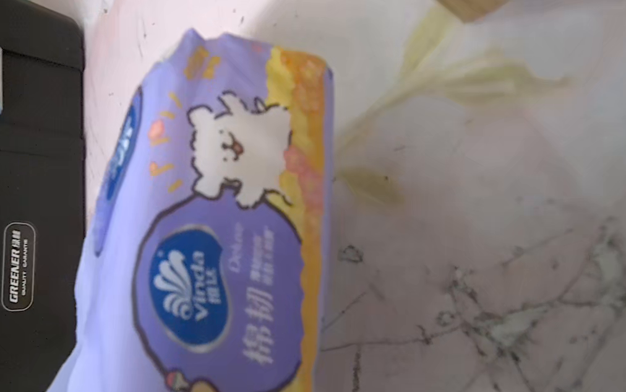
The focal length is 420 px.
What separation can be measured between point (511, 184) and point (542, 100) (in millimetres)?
20

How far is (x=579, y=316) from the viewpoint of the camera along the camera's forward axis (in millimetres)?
118

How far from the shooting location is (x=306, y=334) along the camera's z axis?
0.277 ft

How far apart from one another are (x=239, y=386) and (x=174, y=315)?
0.68 inches

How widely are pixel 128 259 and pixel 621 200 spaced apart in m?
0.111

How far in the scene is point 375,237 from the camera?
152mm

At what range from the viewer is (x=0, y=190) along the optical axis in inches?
9.82

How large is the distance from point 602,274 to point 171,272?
101mm

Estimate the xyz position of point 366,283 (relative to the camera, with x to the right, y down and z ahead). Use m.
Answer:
(0.017, 0.029, 0.152)

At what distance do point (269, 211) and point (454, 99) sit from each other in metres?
0.076

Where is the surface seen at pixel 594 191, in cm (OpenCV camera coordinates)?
(6.3, 0.0, 12.0)

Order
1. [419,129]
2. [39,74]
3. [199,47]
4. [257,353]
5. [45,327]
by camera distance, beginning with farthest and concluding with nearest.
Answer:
[39,74], [45,327], [419,129], [199,47], [257,353]

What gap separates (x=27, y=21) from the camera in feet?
0.917

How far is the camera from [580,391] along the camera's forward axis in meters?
0.116

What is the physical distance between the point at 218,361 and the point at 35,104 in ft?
0.973

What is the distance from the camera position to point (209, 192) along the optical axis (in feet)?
0.279

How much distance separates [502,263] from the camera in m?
0.129

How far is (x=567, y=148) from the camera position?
0.124 metres

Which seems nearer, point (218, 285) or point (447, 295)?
point (218, 285)

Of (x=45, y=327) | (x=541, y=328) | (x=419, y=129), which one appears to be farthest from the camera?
(x=45, y=327)

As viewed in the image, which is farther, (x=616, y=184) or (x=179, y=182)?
(x=616, y=184)

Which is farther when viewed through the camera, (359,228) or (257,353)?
(359,228)

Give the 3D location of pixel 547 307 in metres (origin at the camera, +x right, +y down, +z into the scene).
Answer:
(0.056, 0.027, 0.122)
